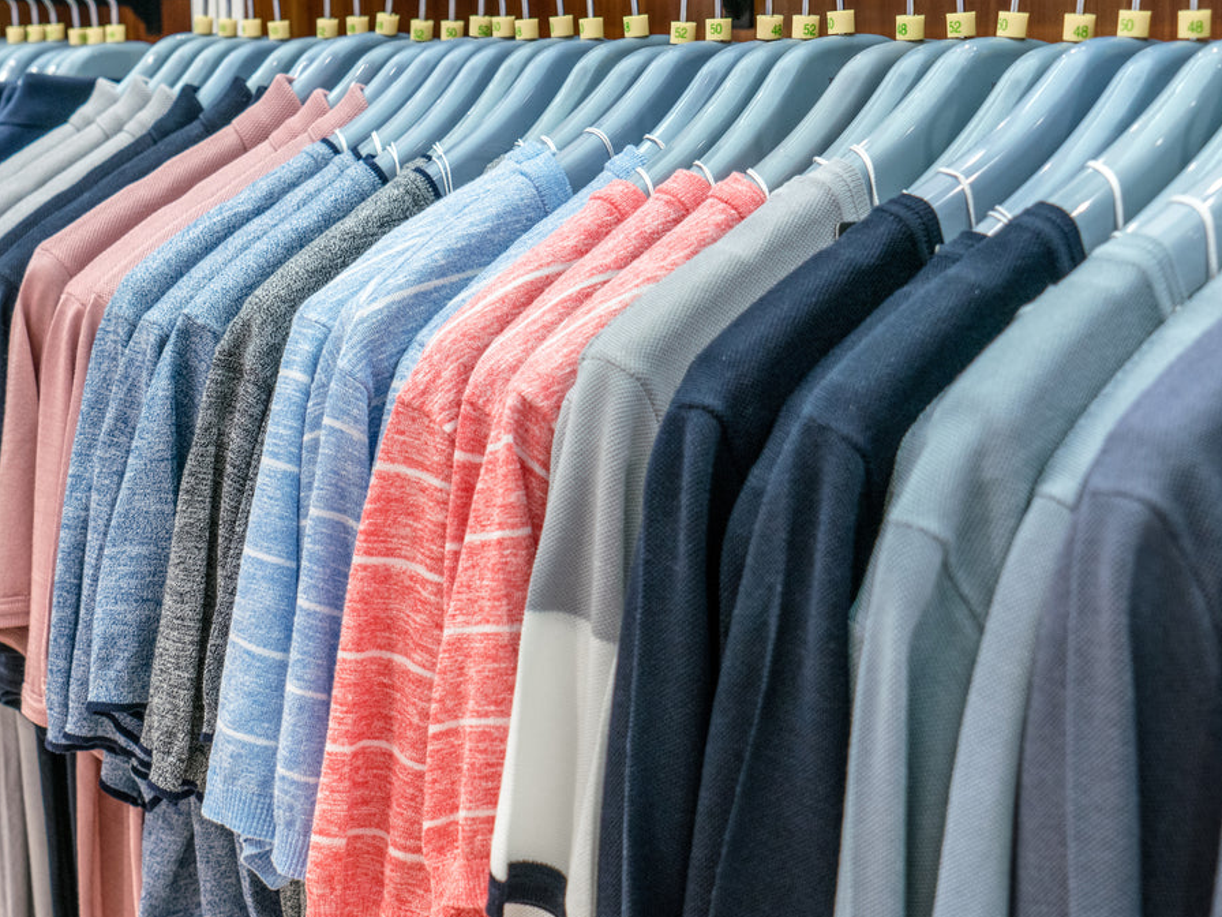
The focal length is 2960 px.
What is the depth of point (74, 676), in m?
1.713
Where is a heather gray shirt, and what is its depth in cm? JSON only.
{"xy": [236, 483], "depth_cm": 162.4}
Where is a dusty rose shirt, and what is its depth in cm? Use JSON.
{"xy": [72, 382], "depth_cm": 175.3}
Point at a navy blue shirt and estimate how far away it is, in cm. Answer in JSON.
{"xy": [812, 648], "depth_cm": 130.8}
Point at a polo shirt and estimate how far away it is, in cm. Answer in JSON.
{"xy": [1147, 747], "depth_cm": 122.7}
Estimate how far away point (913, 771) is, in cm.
129.7
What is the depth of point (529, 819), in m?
1.422
